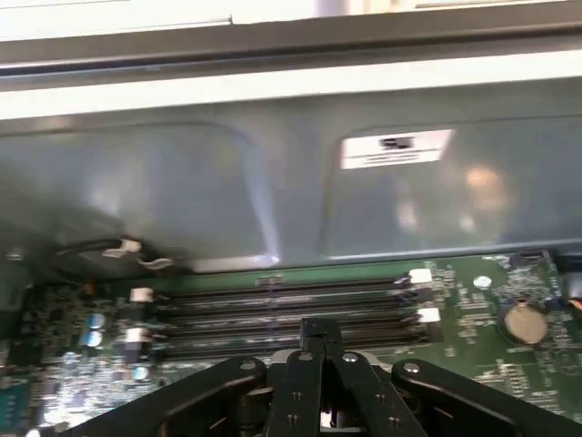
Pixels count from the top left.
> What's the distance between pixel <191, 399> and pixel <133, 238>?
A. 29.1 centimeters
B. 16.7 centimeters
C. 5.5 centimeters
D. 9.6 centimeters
D
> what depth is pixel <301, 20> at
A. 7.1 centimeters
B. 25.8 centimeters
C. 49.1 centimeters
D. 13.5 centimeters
A
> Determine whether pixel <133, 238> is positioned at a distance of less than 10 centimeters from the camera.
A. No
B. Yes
A
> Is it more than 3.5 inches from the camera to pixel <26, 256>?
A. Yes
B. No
A
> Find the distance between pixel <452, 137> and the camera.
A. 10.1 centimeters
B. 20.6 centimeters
A
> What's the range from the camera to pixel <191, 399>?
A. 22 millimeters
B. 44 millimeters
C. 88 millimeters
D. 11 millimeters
C
